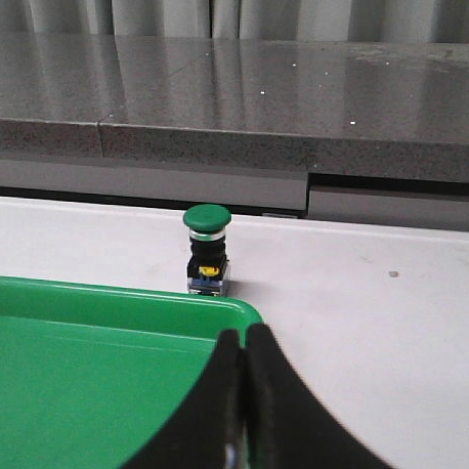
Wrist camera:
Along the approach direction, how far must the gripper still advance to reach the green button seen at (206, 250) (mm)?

268 mm

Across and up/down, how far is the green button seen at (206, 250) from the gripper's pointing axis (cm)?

3.1 cm left, then 8.5 cm down

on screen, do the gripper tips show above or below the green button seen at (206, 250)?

below

